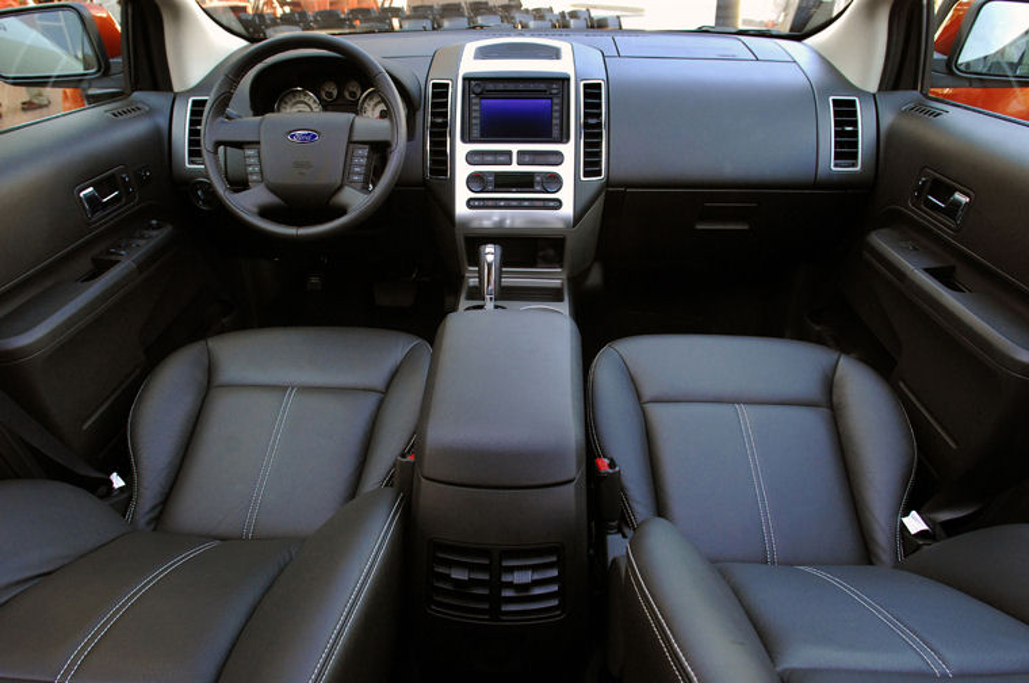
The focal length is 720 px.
From where the camera stands, is the seat cushion near (754, 447) or the gear shift lever closer?
seat cushion
Would you say the seat belt buckle near (608, 492) lies more than 240 centimeters from where the camera is? (yes/no)
no
At what distance from the camera does the seat side bolster near (875, 454) appear? In cm, please.
115
